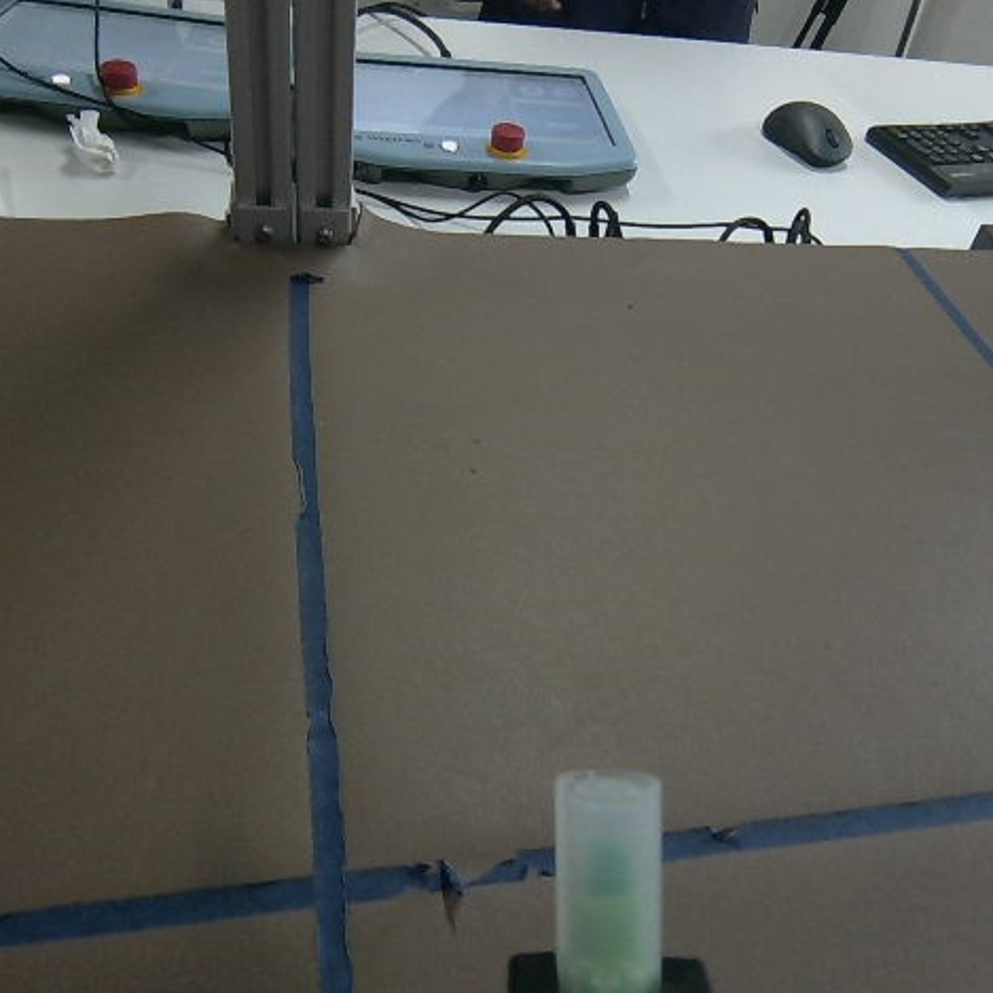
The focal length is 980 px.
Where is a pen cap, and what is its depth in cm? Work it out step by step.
Position in the image: (608, 811)
Edges: (555, 881), (659, 881)
Apparent size = 659 - 555 = 104 px
Physical size: about 1.6 cm
Depth = focal length * physical size / apparent size = 980 * 1.6 / 104 = 15.1 cm
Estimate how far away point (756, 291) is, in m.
0.604
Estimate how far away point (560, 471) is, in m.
0.456
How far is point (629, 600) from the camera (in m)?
0.403
